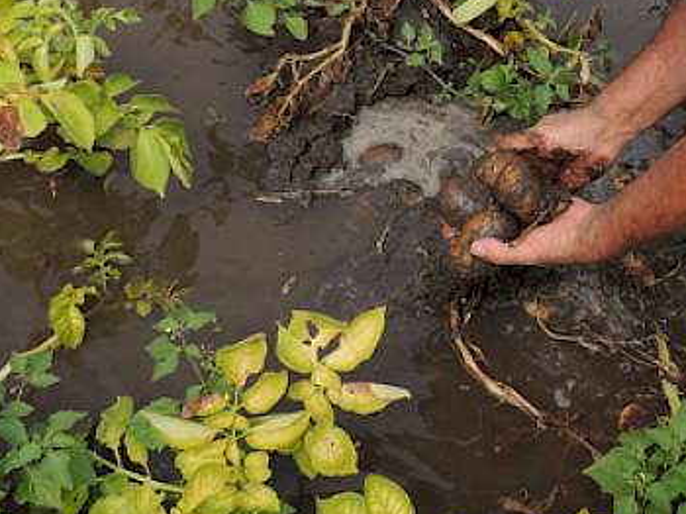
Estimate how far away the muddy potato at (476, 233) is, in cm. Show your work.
Endpoints: (443, 230), (520, 230)
True size ≈ 16.6 cm
Size in pixels = 520 - 443 = 77 px
Focal length ≈ 1250 px
Distance = focal length * true size / size in pixels = 1250 * 16.6 / 77 = 269.5 cm
